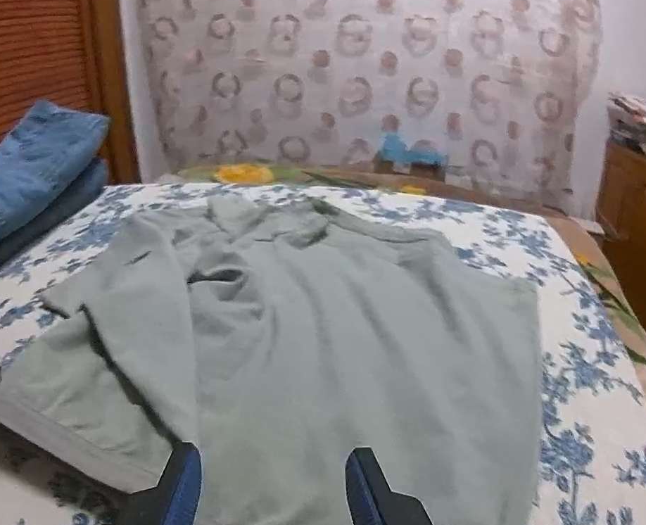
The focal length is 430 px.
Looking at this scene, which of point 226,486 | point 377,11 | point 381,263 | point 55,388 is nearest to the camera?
point 226,486

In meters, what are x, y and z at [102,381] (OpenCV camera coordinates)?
(-0.108, 0.056, 0.187)

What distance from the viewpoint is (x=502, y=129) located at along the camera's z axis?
187.6cm

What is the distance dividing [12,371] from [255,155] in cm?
214.2

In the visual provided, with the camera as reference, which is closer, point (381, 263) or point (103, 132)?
point (381, 263)

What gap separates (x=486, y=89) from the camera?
1.826m

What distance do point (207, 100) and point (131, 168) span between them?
545 mm

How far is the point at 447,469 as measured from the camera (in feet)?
0.511

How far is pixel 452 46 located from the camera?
5.865 feet

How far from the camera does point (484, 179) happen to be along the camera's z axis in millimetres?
1992

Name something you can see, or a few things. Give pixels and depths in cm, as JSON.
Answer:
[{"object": "garment", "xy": [340, 356], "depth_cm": 21.7}]

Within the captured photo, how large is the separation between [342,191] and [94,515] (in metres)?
0.386

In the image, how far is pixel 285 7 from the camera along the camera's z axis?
6.043 feet

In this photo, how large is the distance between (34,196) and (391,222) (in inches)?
13.26

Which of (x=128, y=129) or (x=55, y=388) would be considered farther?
(x=128, y=129)

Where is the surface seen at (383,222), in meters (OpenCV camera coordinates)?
(0.055, -0.037, 0.391)

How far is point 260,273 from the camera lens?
29.4 cm

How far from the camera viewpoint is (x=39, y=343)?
189 mm
